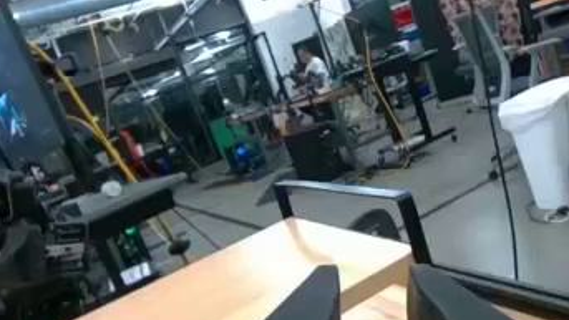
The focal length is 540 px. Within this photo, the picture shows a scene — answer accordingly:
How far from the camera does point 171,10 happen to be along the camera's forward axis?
17.617ft

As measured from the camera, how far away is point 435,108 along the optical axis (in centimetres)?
547.1

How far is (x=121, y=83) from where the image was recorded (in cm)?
525.5

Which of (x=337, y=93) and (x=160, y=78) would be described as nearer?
(x=337, y=93)

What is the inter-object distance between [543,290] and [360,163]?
13.875 ft

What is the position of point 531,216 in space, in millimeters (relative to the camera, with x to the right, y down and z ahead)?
(1240, 282, 2576)

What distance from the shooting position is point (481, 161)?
3649 mm

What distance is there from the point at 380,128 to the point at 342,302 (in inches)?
181.95

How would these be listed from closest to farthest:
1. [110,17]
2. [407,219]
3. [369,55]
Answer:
[407,219] → [369,55] → [110,17]

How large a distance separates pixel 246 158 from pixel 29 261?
16.321 feet

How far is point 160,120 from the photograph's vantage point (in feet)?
17.35

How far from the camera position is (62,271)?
0.58 meters

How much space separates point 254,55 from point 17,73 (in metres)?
4.41

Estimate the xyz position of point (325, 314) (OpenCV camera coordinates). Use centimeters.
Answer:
(0.6, 2.3, 7.9)

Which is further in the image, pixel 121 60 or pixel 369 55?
pixel 121 60

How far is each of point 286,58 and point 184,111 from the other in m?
1.13

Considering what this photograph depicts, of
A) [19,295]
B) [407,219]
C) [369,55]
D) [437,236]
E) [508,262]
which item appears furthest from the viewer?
[369,55]

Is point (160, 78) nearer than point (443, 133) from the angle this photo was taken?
No

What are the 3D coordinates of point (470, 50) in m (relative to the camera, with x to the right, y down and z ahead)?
(1.192, -0.698, 3.378)

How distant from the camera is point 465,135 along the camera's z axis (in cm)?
459.0

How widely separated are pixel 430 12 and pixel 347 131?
1.64m

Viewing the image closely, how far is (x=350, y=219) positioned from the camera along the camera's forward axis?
0.41m

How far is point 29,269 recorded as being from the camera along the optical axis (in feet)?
1.78
